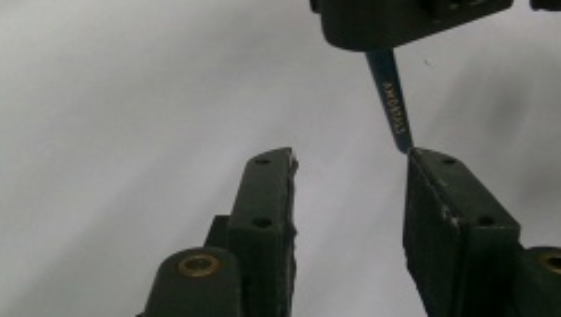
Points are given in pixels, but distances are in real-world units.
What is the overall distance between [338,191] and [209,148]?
0.167 feet

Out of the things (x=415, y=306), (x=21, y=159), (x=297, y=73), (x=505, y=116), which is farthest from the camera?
(x=505, y=116)

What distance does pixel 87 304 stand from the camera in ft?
0.465

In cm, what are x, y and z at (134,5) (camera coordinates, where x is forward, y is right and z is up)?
(18.8, -5.3, 5.6)

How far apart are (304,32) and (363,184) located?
70mm

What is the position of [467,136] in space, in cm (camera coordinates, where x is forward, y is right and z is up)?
(22.2, 8.7, 1.0)

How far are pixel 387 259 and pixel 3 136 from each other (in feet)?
0.441

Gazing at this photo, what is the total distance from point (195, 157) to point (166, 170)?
1.1 cm

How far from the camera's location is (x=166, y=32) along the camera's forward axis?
0.188 m

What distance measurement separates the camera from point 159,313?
0.062 metres

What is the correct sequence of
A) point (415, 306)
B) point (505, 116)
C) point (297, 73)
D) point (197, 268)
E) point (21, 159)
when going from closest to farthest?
point (197, 268) → point (21, 159) → point (415, 306) → point (297, 73) → point (505, 116)

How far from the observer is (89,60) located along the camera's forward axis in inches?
6.81

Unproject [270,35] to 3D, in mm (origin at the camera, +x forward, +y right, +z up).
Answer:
(205, -4, 50)

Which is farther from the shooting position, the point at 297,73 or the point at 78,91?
the point at 297,73

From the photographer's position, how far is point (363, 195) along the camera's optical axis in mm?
189

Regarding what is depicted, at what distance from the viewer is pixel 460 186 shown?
0.082m

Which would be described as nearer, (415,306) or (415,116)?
(415,306)

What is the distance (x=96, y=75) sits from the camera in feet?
0.563

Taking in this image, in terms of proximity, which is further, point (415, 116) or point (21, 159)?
point (415, 116)

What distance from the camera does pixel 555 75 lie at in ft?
0.871

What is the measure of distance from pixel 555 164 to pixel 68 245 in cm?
22.1

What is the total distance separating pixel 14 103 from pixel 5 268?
0.170 ft

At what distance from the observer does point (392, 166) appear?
20.0 centimetres
